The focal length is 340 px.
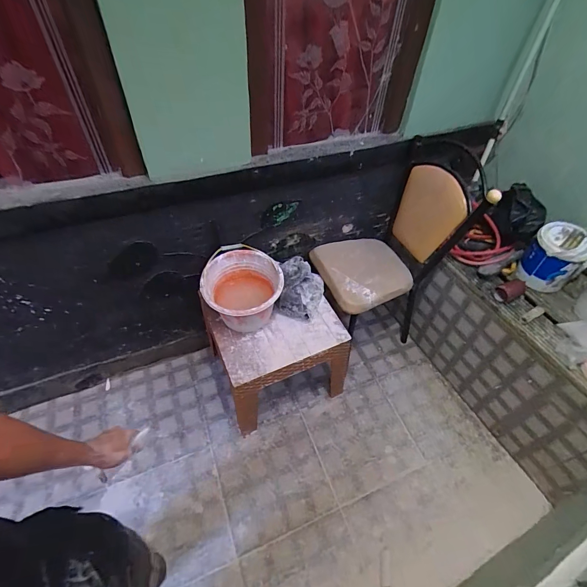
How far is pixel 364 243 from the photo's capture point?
140.5 cm

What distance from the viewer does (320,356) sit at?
3.869ft

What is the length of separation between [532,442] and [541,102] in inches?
48.40

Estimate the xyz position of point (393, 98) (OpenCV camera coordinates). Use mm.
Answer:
(313, -610, 1051)

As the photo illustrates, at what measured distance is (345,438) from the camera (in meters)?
1.387

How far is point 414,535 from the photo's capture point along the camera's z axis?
3.929 feet

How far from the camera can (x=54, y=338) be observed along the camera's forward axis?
121.5 centimetres

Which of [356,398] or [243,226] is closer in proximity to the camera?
[243,226]

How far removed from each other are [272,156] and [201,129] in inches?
8.73

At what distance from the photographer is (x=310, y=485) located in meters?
1.281

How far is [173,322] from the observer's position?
1.413 m

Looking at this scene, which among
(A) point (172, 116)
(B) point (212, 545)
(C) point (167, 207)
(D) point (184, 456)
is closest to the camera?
(A) point (172, 116)

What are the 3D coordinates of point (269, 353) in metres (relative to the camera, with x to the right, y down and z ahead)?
(-0.081, 0.204, 1.154)

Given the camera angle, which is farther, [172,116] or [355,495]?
[355,495]

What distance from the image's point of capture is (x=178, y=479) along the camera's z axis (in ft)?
4.237

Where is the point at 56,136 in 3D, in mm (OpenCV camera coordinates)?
(-571, -379, 829)

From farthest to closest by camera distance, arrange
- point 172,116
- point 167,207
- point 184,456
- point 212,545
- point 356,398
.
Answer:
1. point 356,398
2. point 184,456
3. point 212,545
4. point 167,207
5. point 172,116

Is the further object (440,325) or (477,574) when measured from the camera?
(440,325)

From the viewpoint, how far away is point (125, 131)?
0.909m

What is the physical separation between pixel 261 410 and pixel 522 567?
103.4 centimetres

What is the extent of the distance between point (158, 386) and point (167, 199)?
0.879 meters

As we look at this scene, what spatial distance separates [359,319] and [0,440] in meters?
1.507

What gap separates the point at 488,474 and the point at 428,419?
283mm
